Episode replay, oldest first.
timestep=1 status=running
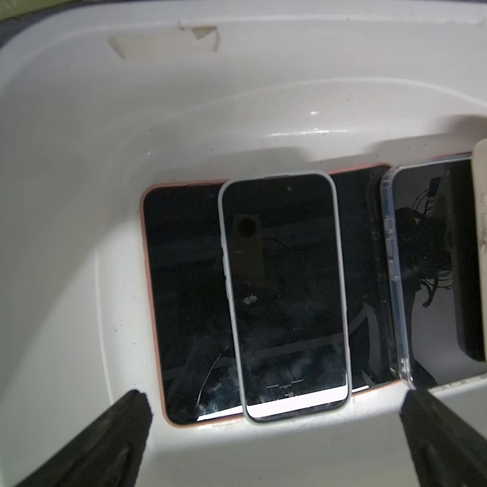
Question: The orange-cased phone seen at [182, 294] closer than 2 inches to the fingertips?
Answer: No.

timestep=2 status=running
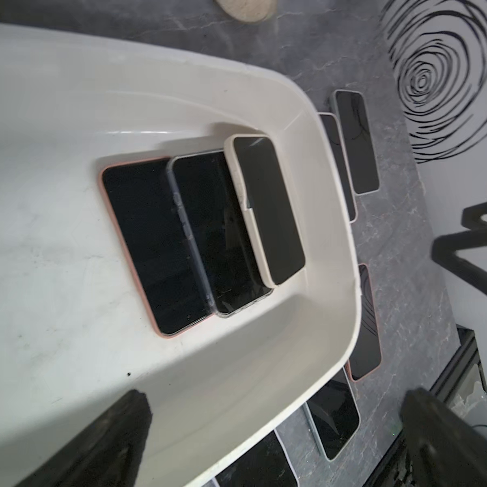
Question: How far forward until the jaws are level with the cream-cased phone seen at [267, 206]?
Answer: About 8.4 inches.

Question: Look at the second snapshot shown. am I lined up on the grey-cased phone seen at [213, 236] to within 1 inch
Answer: No.

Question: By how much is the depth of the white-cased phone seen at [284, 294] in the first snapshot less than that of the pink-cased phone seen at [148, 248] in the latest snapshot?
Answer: 2.7 inches.

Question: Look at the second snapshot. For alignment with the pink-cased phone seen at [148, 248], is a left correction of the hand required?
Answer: Yes.

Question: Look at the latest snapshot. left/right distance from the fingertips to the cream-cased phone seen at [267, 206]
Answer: 0.3 inches left.

